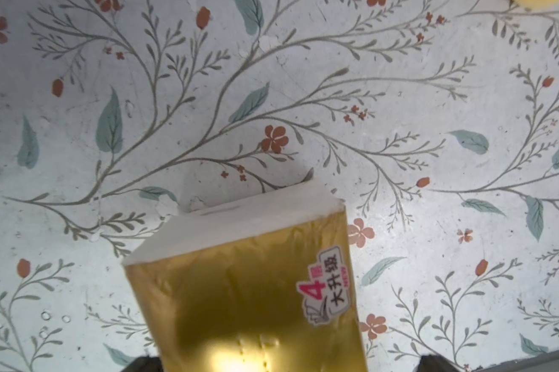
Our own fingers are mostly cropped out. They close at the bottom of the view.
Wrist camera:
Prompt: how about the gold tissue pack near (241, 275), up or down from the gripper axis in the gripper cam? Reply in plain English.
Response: For the jaws to point directly at the gold tissue pack, the camera frame direction is up.

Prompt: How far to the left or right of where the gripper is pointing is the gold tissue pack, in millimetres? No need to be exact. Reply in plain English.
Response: To be in line with the gold tissue pack, the fingertips should slide 19 mm left.

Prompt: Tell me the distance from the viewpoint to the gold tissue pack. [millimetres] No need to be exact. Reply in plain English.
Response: The estimated depth of the gold tissue pack from the camera is 97 mm.

